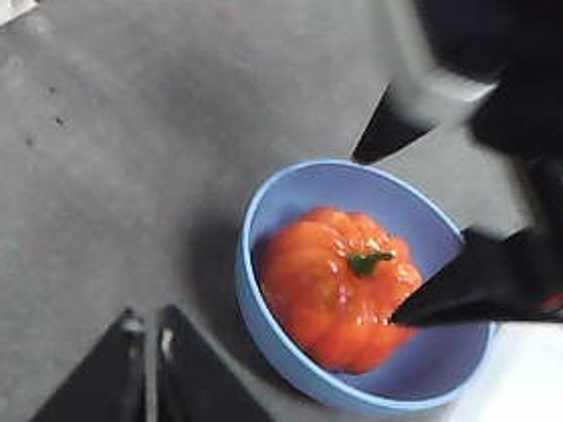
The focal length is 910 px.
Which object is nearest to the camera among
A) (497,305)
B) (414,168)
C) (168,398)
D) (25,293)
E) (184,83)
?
(168,398)

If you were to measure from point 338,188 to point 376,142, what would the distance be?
102mm

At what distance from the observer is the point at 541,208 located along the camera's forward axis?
39.0cm

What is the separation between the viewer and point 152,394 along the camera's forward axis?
100mm

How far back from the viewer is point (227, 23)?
0.616m

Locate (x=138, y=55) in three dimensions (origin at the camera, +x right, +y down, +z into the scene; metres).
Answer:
(-0.089, -0.097, 0.565)

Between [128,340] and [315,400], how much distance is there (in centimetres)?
39.0

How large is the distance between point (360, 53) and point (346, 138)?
8.5 cm

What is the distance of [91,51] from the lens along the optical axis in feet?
1.809

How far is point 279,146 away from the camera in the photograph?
1.889 ft

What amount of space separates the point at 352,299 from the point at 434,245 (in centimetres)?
7.9

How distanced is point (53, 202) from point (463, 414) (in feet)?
0.804

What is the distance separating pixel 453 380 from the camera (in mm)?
470

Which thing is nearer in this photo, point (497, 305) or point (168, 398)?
point (168, 398)

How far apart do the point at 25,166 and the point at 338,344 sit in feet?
0.616

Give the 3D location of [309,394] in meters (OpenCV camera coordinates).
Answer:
(0.013, 0.089, 0.464)

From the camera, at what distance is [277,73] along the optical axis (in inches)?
24.04

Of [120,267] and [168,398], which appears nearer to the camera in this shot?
[168,398]

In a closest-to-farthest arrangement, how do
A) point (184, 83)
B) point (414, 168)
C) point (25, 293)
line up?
point (25, 293), point (184, 83), point (414, 168)

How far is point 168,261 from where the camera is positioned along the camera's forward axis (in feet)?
1.620

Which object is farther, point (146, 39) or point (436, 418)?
point (146, 39)

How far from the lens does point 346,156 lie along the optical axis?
0.594 meters

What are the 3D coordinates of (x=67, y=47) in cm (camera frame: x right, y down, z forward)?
(-13.0, -10.0, 54.5)
